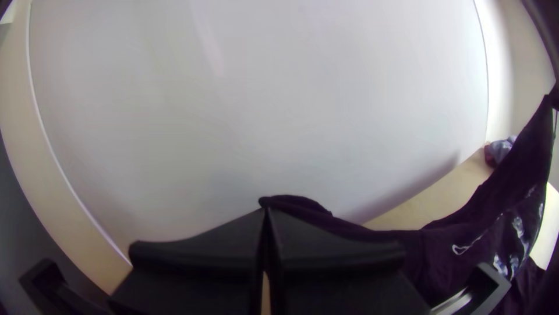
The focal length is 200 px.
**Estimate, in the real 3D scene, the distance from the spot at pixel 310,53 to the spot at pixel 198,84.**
9.6 inches

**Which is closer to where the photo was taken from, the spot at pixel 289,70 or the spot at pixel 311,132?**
The spot at pixel 289,70

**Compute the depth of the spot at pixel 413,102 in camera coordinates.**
17.9 inches

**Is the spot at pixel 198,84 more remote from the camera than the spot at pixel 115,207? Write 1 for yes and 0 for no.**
0

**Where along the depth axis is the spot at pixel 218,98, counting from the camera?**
15.4 inches

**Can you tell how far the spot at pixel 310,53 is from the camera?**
14.8 inches

